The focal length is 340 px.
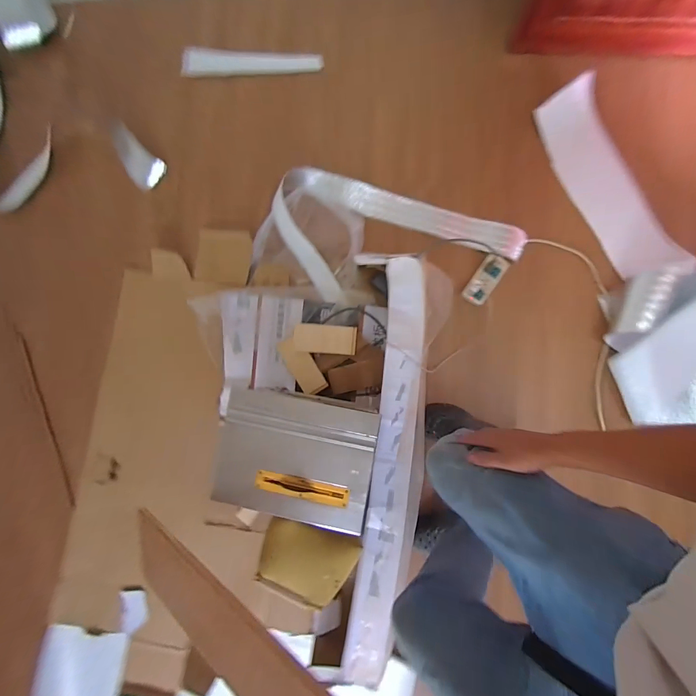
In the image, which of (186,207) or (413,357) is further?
(186,207)

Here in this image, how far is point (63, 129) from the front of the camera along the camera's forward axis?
120.9cm

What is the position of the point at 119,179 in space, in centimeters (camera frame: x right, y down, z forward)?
(-81.0, -59.7, 120.3)

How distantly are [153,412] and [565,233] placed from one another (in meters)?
1.507

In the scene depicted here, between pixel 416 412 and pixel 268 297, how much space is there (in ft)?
1.989

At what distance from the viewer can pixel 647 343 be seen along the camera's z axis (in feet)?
3.170

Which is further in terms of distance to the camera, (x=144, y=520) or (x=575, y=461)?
(x=144, y=520)

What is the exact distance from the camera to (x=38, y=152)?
1168 mm

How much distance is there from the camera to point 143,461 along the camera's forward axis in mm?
1166

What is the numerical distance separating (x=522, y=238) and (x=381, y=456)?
81.7 cm

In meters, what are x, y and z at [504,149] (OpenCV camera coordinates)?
(0.498, -0.632, 1.081)

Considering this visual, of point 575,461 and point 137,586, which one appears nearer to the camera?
point 575,461

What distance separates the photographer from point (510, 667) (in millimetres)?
496

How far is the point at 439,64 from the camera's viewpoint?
3.844ft

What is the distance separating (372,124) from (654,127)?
94.9 centimetres

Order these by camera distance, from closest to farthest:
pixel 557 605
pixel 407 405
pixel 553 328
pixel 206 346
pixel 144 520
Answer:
pixel 557 605 → pixel 144 520 → pixel 407 405 → pixel 553 328 → pixel 206 346

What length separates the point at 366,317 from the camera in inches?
43.76

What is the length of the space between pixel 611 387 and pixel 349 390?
0.789m

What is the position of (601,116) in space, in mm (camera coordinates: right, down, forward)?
(890, -811, 1188)

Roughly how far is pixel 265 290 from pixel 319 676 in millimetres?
1114

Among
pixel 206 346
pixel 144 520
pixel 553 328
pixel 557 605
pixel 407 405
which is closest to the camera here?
pixel 557 605

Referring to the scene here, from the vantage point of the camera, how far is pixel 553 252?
1.051 metres

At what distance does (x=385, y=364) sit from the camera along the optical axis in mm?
971
